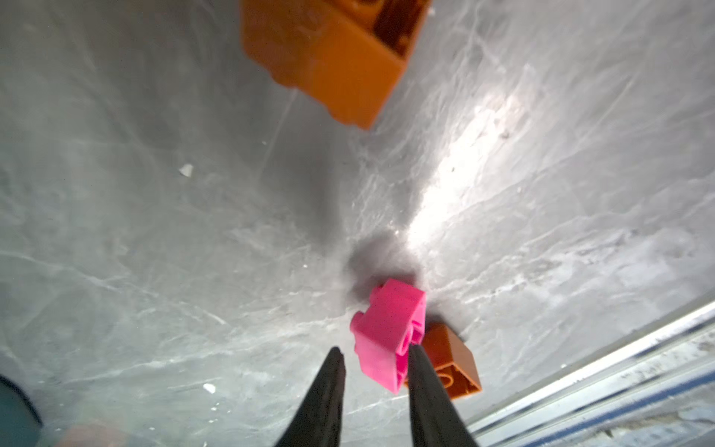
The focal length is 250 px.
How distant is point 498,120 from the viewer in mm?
84

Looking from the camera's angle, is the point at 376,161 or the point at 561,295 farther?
the point at 561,295

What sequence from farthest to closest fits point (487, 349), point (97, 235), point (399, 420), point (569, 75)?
point (399, 420)
point (487, 349)
point (97, 235)
point (569, 75)

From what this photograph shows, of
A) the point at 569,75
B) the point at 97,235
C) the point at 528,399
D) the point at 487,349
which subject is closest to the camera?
the point at 569,75

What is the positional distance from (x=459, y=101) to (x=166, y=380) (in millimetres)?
262

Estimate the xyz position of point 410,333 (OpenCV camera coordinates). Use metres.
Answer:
(0.019, 0.046, 0.107)

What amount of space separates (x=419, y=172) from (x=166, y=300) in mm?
153

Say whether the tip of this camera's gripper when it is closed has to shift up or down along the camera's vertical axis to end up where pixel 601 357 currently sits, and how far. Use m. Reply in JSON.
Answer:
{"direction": "down", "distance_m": 0.025}

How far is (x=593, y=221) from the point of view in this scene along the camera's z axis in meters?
0.101

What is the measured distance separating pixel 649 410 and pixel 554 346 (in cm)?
9.9

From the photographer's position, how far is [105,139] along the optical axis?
9.4 centimetres

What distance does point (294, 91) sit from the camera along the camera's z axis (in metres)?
0.082

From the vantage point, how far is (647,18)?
2.69 inches

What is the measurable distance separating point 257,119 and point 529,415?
251mm

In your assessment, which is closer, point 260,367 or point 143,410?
point 260,367

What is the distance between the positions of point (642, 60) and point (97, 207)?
20.7 centimetres

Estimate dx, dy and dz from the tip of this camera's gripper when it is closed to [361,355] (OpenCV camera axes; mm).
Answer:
(-7, 5, 15)

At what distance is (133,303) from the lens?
0.144 meters

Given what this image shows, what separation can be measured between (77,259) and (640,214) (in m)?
0.259

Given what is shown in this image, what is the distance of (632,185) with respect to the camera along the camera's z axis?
9.3 centimetres

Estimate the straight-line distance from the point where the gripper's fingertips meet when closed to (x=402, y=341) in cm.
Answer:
1.1

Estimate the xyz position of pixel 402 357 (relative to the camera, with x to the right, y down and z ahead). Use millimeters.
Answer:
(15, 56, 108)

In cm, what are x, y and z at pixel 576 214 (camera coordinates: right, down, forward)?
(8.4, -0.2, 10.0)

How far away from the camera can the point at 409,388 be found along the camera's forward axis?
3.59 inches

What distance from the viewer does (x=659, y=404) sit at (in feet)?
0.536

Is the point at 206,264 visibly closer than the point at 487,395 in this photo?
Yes

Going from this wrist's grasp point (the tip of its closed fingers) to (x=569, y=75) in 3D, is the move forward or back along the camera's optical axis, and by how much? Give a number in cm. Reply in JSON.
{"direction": "back", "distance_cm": 1.8}
